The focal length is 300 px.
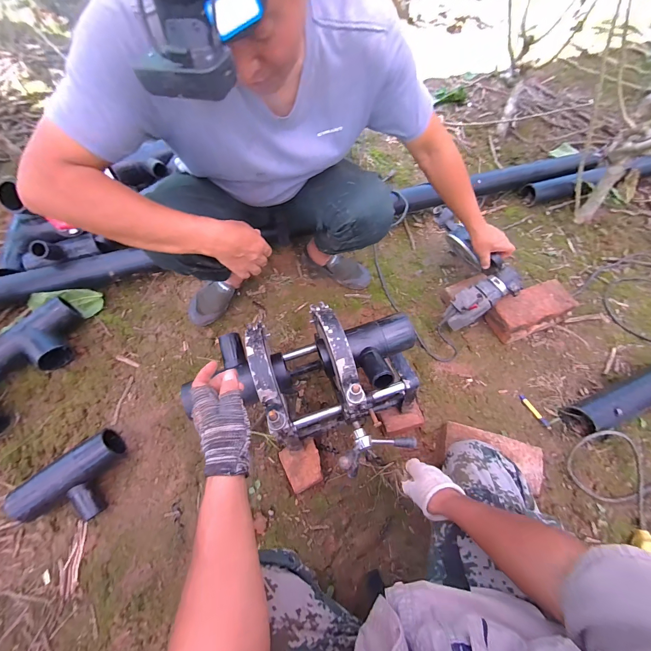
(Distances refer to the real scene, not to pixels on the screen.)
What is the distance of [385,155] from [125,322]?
1333 mm

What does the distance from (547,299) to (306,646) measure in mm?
1047

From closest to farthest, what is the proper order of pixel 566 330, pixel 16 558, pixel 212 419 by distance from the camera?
pixel 212 419 < pixel 16 558 < pixel 566 330

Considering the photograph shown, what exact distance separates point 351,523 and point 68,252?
1162 millimetres

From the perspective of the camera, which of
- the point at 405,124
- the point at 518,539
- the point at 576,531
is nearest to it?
the point at 518,539

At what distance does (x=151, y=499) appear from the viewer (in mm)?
754

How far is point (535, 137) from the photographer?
64.14 inches

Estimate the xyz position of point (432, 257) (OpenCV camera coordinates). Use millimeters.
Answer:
(405, -259, 1135)

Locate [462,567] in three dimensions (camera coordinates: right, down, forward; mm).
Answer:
(231, 408, 505)

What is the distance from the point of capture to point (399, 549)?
2.466ft

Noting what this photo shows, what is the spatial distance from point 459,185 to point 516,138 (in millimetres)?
1197

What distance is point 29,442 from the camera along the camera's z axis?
2.603 ft

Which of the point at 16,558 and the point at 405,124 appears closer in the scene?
the point at 405,124

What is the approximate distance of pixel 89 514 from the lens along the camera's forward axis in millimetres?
715

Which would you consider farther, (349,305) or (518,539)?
(349,305)

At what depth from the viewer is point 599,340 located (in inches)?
40.16

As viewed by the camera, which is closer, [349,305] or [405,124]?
[405,124]

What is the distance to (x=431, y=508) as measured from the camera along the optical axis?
58.7cm

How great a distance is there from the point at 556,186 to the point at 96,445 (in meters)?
1.889

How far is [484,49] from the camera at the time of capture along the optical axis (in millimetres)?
1942

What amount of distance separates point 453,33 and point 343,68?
2317 mm

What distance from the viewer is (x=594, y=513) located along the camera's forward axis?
0.807 meters

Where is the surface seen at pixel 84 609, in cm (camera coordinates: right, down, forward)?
(-53.0, 62.4, 66.0)
